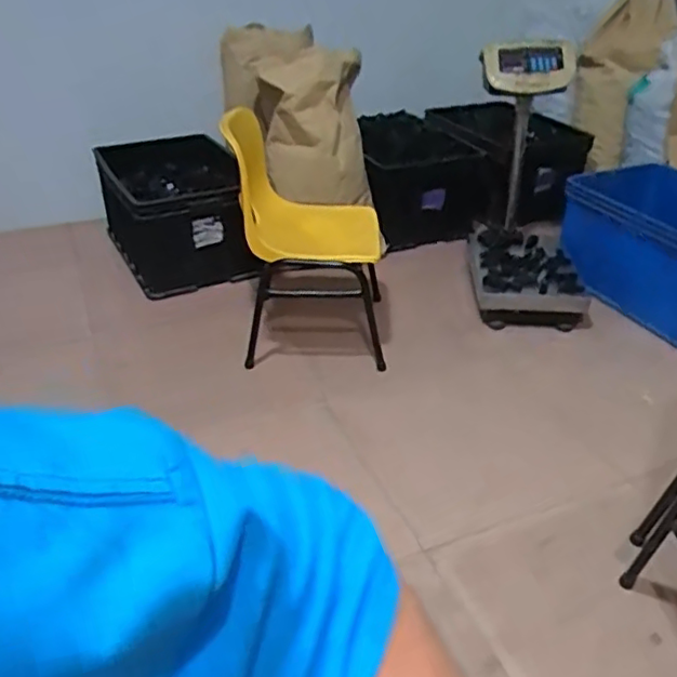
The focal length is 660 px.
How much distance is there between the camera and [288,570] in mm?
264

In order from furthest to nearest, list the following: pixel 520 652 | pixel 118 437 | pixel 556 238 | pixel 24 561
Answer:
1. pixel 556 238
2. pixel 520 652
3. pixel 118 437
4. pixel 24 561

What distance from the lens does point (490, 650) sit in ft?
3.548

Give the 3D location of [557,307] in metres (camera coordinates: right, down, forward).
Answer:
(0.626, -0.088, 1.893)

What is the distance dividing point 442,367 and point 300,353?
0.386m

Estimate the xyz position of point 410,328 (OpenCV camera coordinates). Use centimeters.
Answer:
(21.4, -3.1, 196.8)

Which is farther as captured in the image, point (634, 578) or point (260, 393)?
point (260, 393)

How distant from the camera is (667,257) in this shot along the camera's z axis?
190.9 cm

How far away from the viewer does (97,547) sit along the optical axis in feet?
0.548

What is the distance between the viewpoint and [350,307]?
80.27 inches

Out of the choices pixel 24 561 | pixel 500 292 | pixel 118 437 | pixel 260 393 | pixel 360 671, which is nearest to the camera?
pixel 24 561

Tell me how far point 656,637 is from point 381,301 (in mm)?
1219

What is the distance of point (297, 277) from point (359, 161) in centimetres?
45.1

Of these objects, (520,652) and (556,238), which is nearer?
(520,652)

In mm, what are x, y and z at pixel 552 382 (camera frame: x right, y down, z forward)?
(547, 112, 1697)

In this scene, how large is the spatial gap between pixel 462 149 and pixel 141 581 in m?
2.266

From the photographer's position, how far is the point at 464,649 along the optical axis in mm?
1084

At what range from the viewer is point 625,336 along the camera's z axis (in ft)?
5.961

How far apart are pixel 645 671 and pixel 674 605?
0.147 metres

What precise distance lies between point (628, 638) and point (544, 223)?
165.9 centimetres

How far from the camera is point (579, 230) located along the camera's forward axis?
213.4 centimetres

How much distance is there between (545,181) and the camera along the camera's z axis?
2.507 m

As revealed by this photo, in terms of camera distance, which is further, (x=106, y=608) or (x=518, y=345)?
(x=518, y=345)
